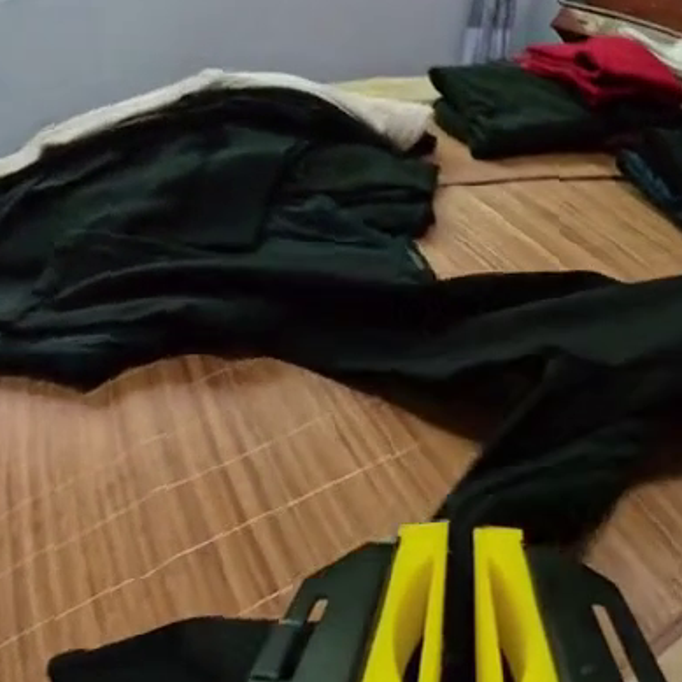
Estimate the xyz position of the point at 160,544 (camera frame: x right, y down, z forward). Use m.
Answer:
(-0.175, 0.173, 0.427)

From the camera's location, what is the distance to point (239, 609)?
36.9cm

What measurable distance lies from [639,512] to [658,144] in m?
0.928

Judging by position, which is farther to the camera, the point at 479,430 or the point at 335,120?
the point at 335,120

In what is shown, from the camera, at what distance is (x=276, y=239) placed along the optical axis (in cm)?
76.9

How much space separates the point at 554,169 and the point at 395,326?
0.782 metres

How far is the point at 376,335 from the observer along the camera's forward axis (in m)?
0.596

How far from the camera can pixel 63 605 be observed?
0.385m

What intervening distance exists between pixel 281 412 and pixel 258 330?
12.7cm

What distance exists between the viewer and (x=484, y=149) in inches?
45.20

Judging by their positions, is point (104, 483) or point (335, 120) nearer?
point (104, 483)

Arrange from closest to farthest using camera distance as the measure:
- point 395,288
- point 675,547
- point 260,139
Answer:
point 675,547 < point 395,288 < point 260,139

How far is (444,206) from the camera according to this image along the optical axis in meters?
0.928

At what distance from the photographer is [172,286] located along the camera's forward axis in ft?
2.153

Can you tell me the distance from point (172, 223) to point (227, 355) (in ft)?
0.902

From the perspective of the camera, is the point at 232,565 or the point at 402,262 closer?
the point at 232,565

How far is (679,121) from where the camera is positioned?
123.5 cm

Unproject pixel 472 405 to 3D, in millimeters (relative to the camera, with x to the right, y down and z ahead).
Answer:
(142, 67, 528)

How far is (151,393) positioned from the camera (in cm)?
58.9

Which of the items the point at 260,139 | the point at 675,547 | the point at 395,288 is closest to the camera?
the point at 675,547

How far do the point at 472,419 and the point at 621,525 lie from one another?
0.626ft

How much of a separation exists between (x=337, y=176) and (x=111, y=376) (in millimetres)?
492

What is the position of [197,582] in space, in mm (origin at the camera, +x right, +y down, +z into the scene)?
(-134, 197, 392)
